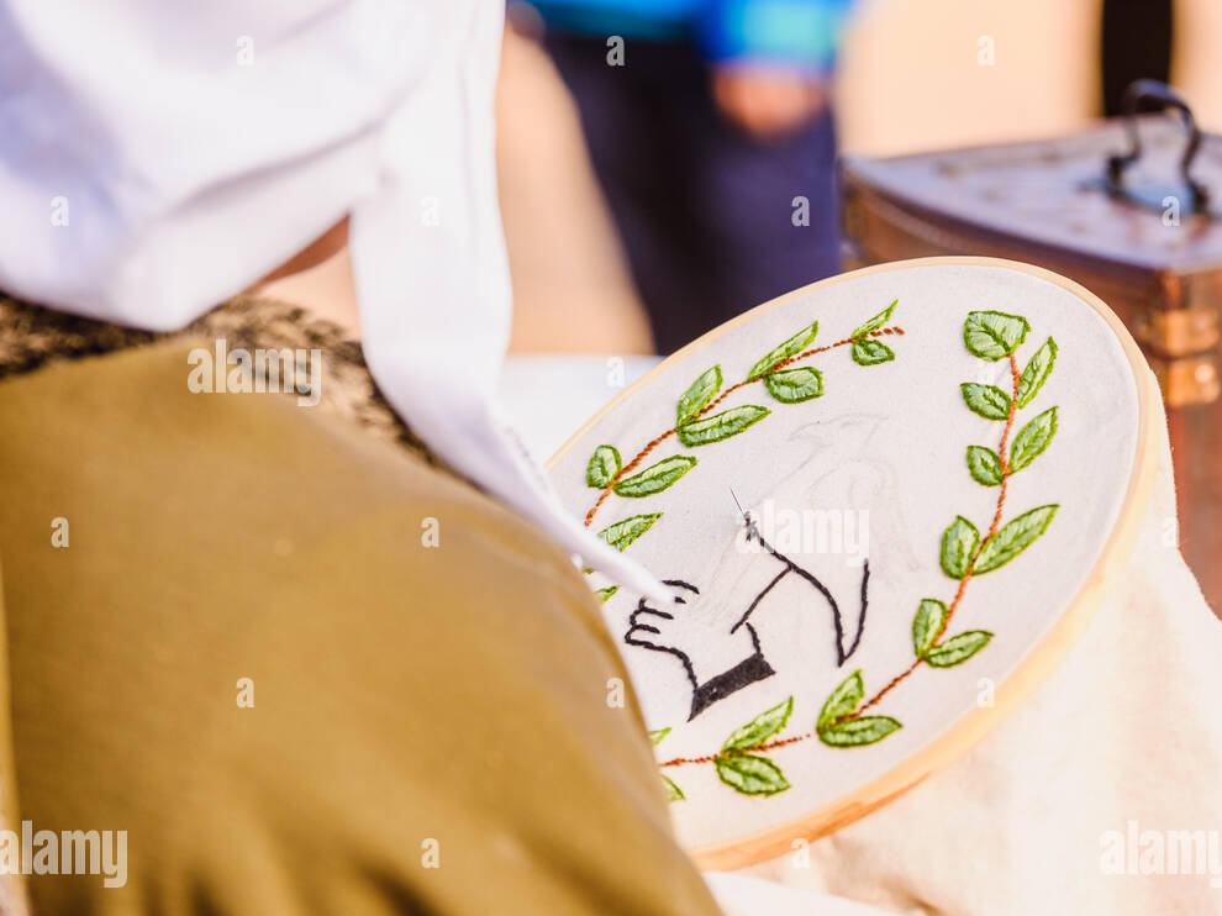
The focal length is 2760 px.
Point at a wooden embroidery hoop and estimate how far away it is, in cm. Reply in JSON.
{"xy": [1032, 661], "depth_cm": 82.5}
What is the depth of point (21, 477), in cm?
72.0
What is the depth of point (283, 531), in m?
0.708
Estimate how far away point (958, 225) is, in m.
1.466
